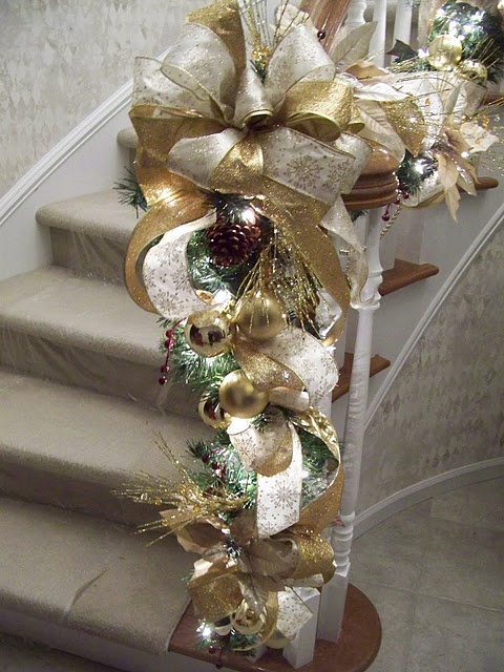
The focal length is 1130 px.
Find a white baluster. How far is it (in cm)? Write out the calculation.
Location: (352, 439)
Endpoints: (330, 641), (380, 209)
Size in the image = √((380 − 330)² + (641 − 209)²) = 435 px
Real size ≈ 83.0 cm
Distance from the camera = focal length × real size / size in the image = 1130 × 83.0 / 435 = 215.6 cm
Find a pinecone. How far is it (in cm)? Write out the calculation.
Location: (234, 236)
Endpoints: (217, 265), (250, 207)
Size in the image = √((250 − 217)² + (265 − 207)²) = 67 px
Real size ≈ 9.4 cm
Distance from the camera = focal length × real size / size in the image = 1130 × 9.4 / 67 = 158.5 cm
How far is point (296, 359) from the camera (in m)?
1.65
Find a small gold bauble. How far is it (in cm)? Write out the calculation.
Location: (260, 316)
Endpoints: (234, 319), (285, 313)
Size in the image = √((285 − 234)² + (319 − 313)²) = 51 px
Real size ≈ 7.3 cm
Distance from the camera = focal length × real size / size in the image = 1130 × 7.3 / 51 = 161.7 cm
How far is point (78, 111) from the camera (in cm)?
290.6
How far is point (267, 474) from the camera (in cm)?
173.1
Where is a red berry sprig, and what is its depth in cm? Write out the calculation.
Location: (168, 352)
Endpoints: (161, 384), (180, 319)
Size in the image = √((180 − 161)² + (384 − 319)²) = 68 px
Real size ≈ 11.0 cm
Distance from the camera = focal length × real size / size in the image = 1130 × 11.0 / 68 = 182.8 cm
